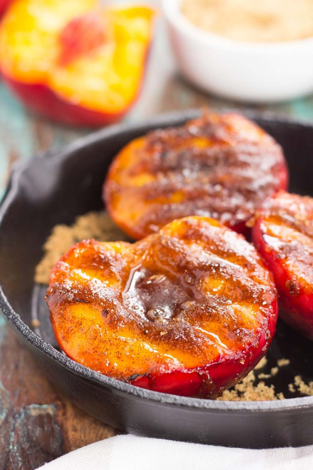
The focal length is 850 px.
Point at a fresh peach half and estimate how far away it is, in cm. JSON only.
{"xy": [166, 307], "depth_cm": 26.9}
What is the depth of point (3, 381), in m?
0.310
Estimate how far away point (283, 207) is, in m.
0.297
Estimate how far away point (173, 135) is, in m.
0.349
